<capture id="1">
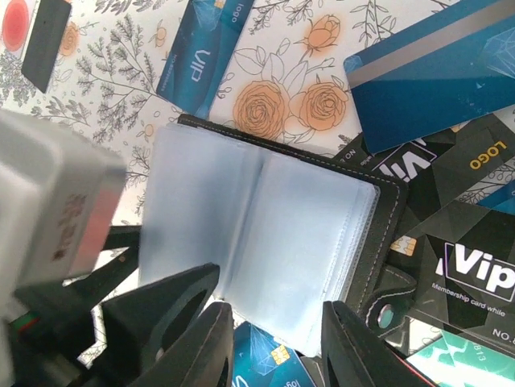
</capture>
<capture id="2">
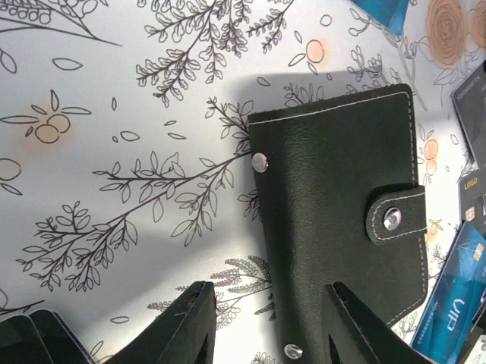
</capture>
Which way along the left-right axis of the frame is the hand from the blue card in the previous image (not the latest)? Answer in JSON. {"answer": "left"}
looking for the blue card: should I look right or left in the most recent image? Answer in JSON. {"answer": "right"}
